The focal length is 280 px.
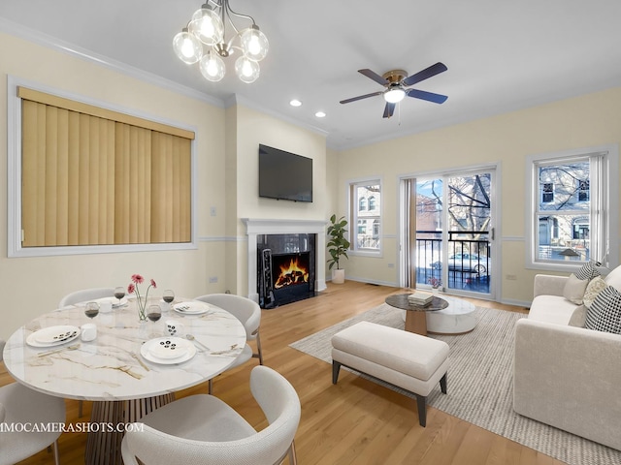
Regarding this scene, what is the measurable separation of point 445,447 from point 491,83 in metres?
4.07

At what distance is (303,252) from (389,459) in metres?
3.63

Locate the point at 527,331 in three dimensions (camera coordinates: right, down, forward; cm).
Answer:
(133, 61, 170)

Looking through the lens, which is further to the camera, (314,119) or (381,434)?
(314,119)

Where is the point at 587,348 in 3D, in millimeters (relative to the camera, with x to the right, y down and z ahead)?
(1508, 631, 1518)

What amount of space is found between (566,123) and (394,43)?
2.95 m

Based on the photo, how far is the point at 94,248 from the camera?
304 centimetres

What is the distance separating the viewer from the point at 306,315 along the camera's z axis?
3.88 m

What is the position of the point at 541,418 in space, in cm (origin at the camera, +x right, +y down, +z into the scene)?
(140, 113, 169)

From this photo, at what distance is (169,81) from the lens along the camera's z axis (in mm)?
3574

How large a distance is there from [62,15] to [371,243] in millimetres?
5574

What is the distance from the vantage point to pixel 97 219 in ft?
10.1

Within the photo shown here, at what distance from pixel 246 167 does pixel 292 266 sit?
1818 mm

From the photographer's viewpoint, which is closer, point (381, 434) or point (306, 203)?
point (381, 434)

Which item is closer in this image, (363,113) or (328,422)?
(328,422)

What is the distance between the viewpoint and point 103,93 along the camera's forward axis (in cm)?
309

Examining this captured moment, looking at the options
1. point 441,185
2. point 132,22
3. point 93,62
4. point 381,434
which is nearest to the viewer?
point 381,434

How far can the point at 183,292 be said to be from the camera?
12.4ft

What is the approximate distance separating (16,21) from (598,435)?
17.3ft

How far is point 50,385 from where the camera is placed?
3.10ft

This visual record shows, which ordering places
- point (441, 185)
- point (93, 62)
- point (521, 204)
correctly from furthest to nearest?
point (441, 185) > point (521, 204) > point (93, 62)

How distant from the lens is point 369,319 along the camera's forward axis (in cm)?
364

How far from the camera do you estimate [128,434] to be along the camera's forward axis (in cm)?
79
